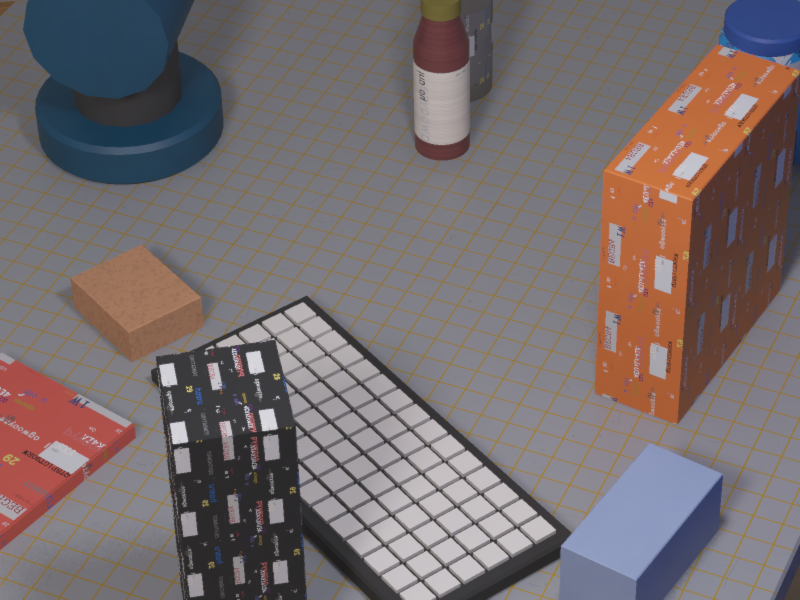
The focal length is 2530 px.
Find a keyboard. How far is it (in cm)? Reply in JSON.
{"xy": [395, 474], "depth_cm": 164.5}
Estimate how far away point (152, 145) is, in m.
1.90
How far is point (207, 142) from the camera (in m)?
1.93
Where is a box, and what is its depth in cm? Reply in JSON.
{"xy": [137, 302], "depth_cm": 176.5}
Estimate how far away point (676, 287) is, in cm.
162.7
